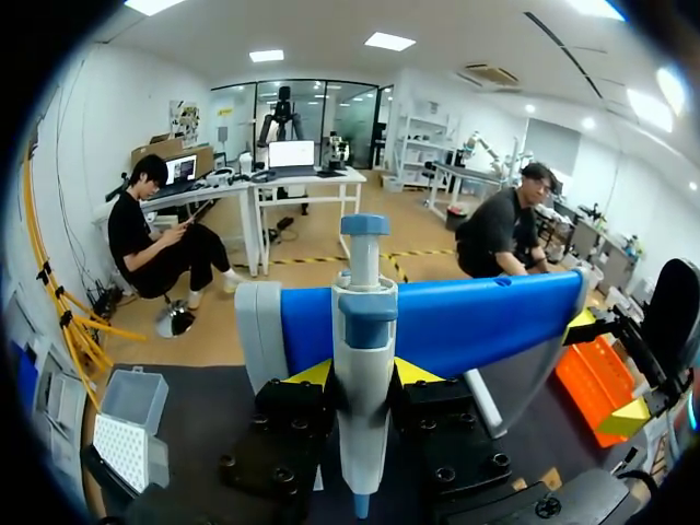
* **nearer item, point column 469, row 197 vs point column 505, row 448:** point column 505, row 448
* **nearest to cam (point column 233, row 144|point column 312, row 241):** point column 312, row 241
* **camera depth of point column 535, row 148 (meters):** 3.90
* **dist point column 233, row 144 to point column 408, row 238 (meters):** 4.58
* **range to point column 408, row 238 (meters):** 2.51
